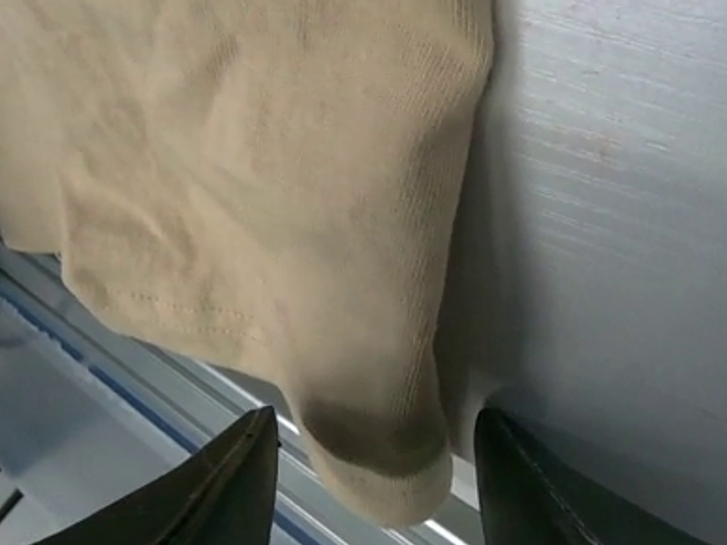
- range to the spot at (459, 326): 14.0 cm
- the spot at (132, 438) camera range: 34.5 cm
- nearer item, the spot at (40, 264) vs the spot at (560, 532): the spot at (560, 532)
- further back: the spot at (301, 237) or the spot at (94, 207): the spot at (94, 207)
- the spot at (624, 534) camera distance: 8.0 cm
